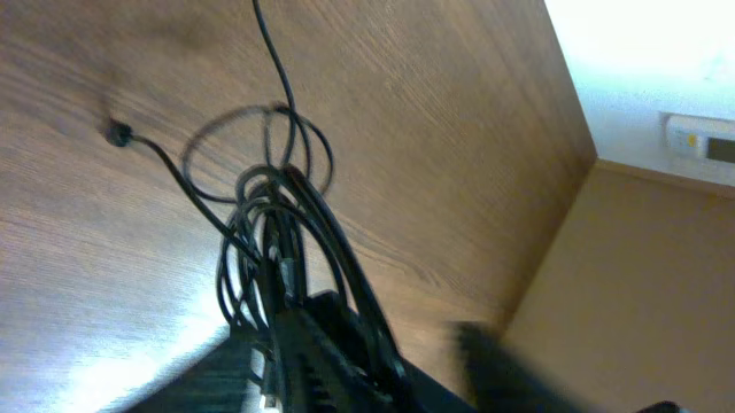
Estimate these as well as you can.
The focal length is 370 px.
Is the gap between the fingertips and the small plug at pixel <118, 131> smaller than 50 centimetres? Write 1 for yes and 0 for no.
1
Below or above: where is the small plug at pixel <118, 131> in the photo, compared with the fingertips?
above
